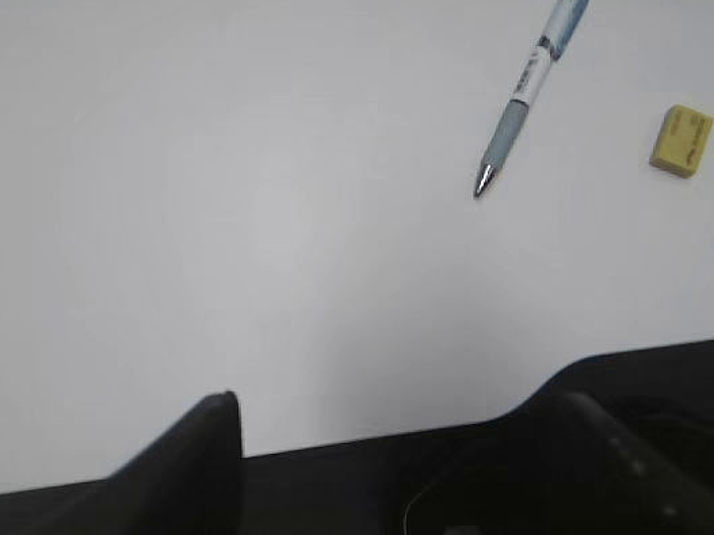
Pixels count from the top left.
Camera-to-spot at (x=515, y=419) range, in millimeters? A rough figure will do. Reply in plain English.
Estimated at 328 mm.
how far the spot at (x=45, y=187) from the spot at (x=44, y=401)
Report lengths in millimeters. A rough figure will do. Reply in plain English.
107 mm
Estimate how far from the lens the spot at (x=60, y=100) is. Report lengths in millimeters. A rough figure will do. Reply in plain English.
The depth is 354 mm.
Please estimate how far the spot at (x=529, y=144) lies from the spot at (x=590, y=308). Report lengths in millimeters. A rough figure will do. Reply in plain English.
It's about 91 mm.
